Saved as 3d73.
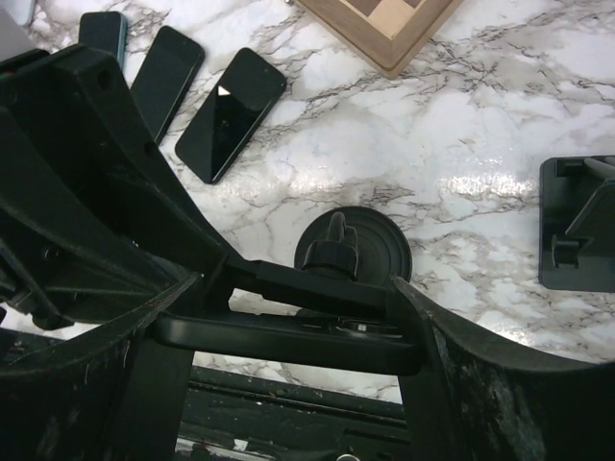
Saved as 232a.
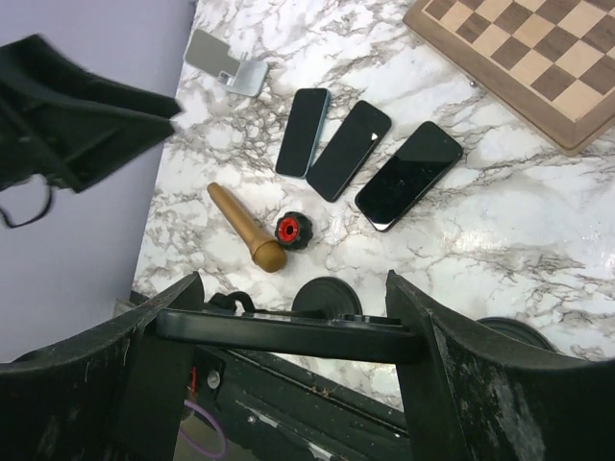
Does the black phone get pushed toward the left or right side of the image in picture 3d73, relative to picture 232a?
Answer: left
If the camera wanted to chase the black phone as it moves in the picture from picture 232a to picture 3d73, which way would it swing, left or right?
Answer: left
